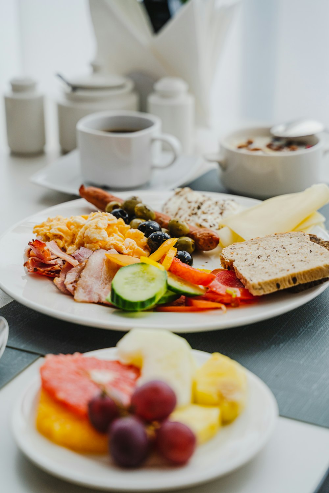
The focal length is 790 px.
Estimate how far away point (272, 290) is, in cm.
51.1
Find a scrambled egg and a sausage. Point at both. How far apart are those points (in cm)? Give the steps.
Scrambled egg: pixel (93, 234), depth ≈ 56.5 cm
Sausage: pixel (163, 219), depth ≈ 63.1 cm
Offset in the image plane ≈ 5.1 cm
Depth offset = 63.1 - 56.5 = 6.6 cm
Distance = √(offset in the image plane² + depth offset²) = √(5.1² + 6.6²) = 8.3 cm
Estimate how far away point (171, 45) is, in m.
0.928
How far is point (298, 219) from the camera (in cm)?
61.0
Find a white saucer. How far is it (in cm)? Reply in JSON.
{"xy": [74, 179], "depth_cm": 76.7}
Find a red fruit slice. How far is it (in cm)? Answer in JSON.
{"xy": [86, 379], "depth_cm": 41.9}
